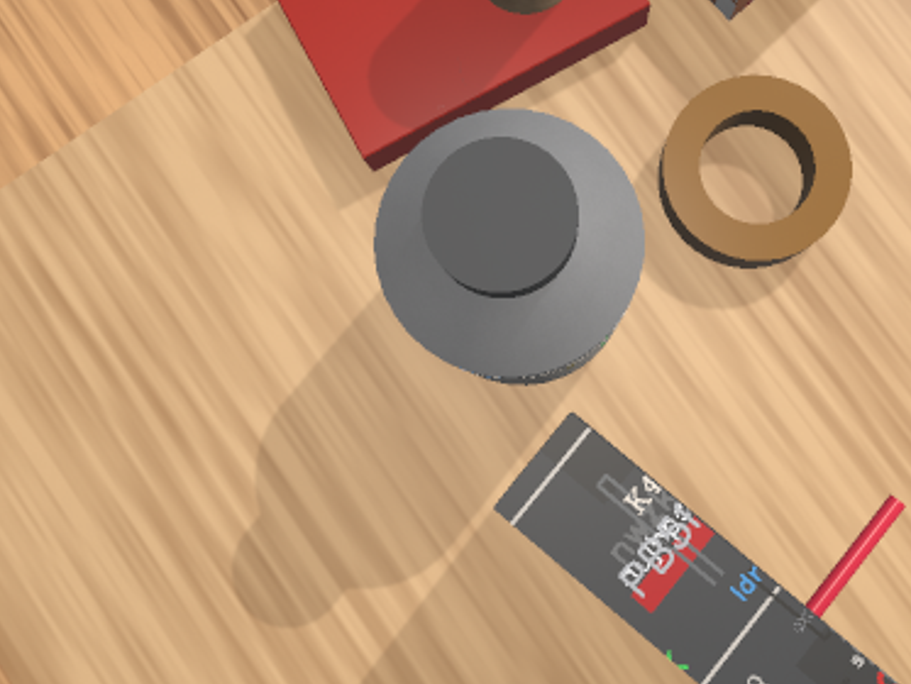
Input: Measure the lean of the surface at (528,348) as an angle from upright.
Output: ~35°.
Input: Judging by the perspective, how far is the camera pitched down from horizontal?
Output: ~84°.
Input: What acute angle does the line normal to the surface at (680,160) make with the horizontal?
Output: ~90°.
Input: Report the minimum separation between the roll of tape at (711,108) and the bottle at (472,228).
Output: ~1.6 cm.
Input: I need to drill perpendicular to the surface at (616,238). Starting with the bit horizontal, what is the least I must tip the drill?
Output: ~35°.
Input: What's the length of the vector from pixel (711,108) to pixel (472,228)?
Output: ~12.8 cm.
